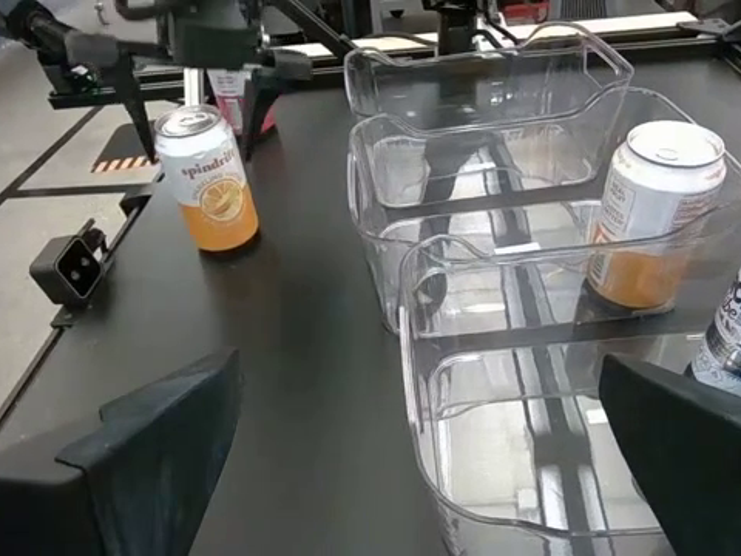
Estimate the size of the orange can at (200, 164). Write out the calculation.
Real size ≈ 12.8 cm
Edge pixels: (185, 107), (224, 250)
Size in the image = sqrt((224 - 185)^2 + (250 - 107)^2) = 148 px
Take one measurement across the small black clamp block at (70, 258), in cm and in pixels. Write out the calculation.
Real size ≈ 5.3 cm
Edge pixels: (54, 238), (94, 287)
Size in the image = sqrt((94 - 54)^2 + (287 - 238)^2) = 63 px
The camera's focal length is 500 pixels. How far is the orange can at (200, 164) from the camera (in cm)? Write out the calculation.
Depth = focal length * real size / size in the image = 500 * 12.8 / 148 = 43.2 cm
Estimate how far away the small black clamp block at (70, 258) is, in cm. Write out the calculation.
Depth = focal length * real size / size in the image = 500 * 5.3 / 63 = 42.1 cm
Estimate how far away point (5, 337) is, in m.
1.62
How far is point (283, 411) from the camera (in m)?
0.35
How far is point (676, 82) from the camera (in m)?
0.64
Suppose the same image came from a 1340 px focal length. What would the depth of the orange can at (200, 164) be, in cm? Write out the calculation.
Depth = focal length * real size / size in the image = 1340 * 12.8 / 148 = 115.9 cm
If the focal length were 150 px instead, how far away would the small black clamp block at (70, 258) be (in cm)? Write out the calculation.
Depth = focal length * real size / size in the image = 150 * 5.3 / 63 = 12.6 cm
